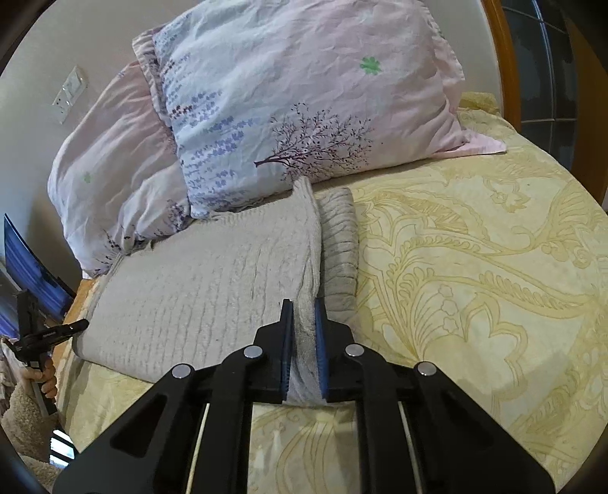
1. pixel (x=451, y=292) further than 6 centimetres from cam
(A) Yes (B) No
A
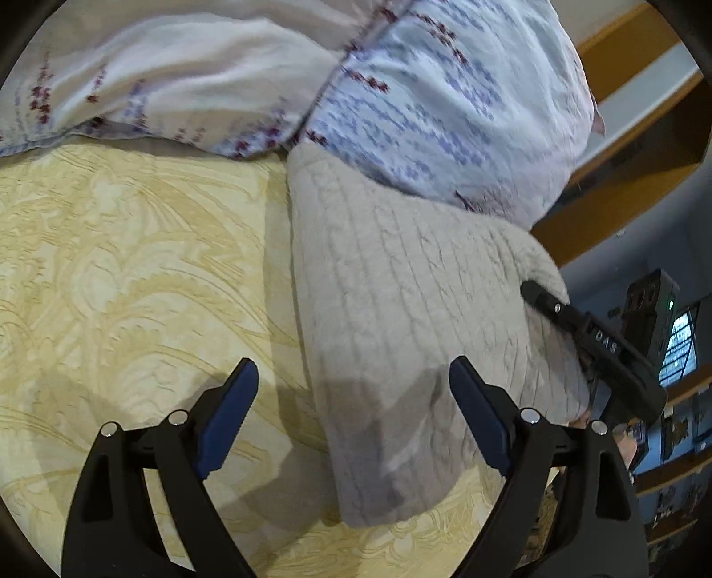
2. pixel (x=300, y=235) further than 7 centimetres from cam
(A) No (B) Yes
B
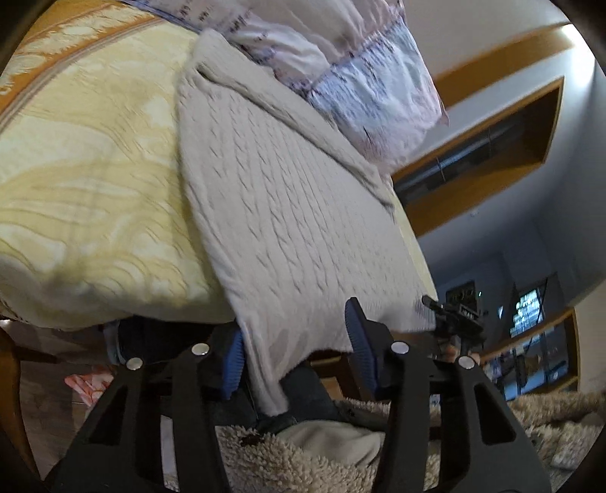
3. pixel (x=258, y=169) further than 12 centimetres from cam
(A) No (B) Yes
B
